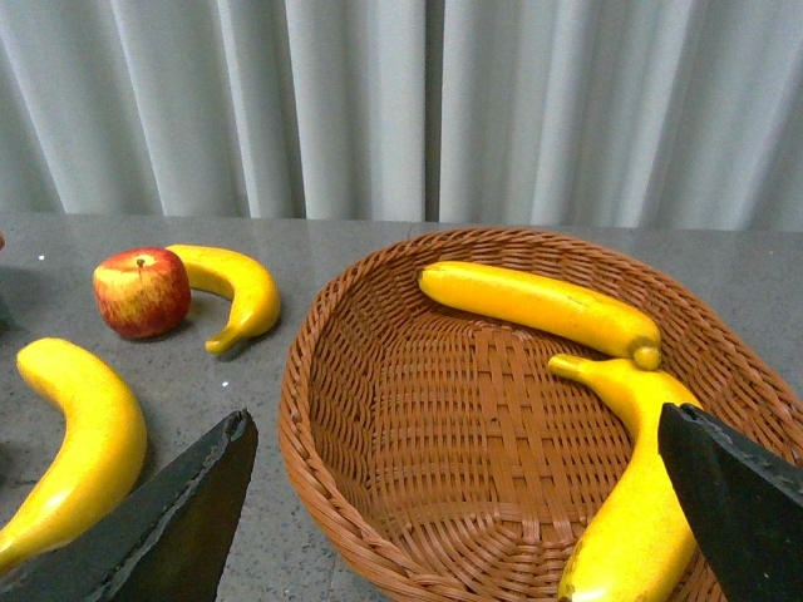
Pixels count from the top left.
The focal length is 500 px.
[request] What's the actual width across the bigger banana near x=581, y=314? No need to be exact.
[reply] About 4 centimetres
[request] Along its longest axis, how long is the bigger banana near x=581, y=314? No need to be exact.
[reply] About 18 centimetres
